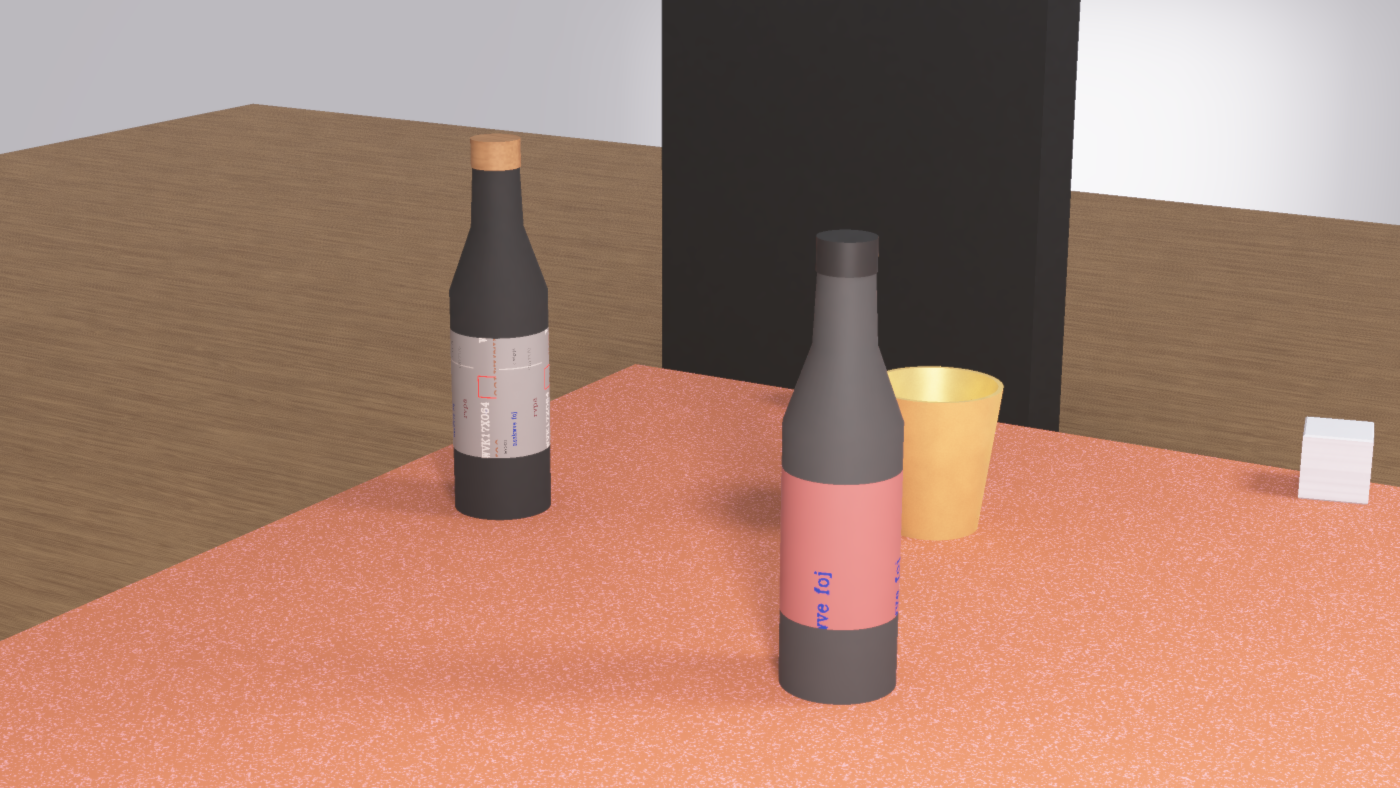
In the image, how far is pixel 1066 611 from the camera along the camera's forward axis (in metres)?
1.237

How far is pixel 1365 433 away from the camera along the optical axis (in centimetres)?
141.3

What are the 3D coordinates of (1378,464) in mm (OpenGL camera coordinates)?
(1143, -119, -3787)

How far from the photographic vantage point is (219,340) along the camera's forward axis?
4.535 meters

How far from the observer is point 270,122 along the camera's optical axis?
710.1 centimetres

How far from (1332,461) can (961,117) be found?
2.337 metres

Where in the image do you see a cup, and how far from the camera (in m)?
(945,447), 1.321 m

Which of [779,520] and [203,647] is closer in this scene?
[203,647]

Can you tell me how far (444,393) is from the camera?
164.35 inches

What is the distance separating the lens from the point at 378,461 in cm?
378.1

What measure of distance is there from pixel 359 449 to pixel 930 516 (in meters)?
2.606

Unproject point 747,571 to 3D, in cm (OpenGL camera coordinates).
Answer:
(2.7, -10.2, -129.4)

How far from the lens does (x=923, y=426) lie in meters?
1.317

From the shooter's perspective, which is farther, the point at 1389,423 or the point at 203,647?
the point at 1389,423

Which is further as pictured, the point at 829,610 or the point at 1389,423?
the point at 1389,423

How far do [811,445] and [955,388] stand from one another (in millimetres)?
317

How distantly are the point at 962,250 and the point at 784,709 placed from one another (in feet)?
8.852

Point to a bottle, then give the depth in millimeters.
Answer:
[499, 348], 1347 millimeters

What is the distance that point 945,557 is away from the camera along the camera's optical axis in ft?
4.324
